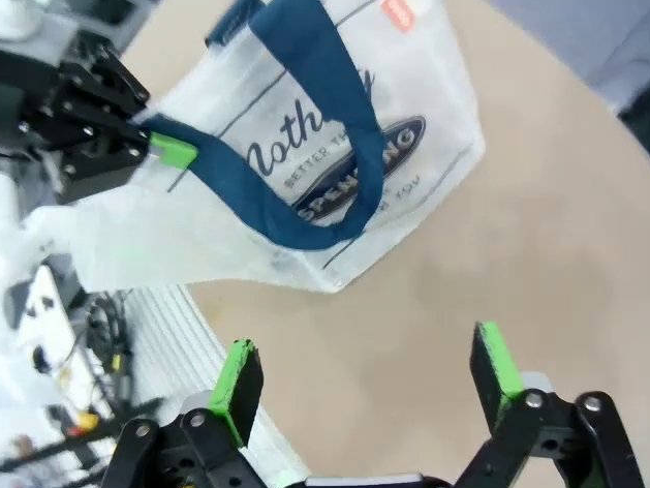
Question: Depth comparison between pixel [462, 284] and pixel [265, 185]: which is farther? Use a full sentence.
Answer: In this photo, of pixel [462, 284] and pixel [265, 185], the more distant one is pixel [462, 284].

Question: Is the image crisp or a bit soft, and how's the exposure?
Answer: It's a bit soft, with bright, washed-out areas on the left side.

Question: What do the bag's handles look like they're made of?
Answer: Woven fabric webbing

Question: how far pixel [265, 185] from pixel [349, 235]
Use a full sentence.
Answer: Measured point to point, pixel [265, 185] and pixel [349, 235] are 8.6 centimetres apart.

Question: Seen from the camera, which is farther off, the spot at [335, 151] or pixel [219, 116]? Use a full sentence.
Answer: Between pixel [219, 116] and the spot at [335, 151], the one that lies farther from the camera is the spot at [335, 151].

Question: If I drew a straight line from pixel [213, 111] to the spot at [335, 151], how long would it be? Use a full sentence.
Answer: Going straight from pixel [213, 111] to the spot at [335, 151] covers 10.1 centimetres.

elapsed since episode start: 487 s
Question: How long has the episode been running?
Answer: It has been running for 487 s.

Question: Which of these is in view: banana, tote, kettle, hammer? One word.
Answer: Tote

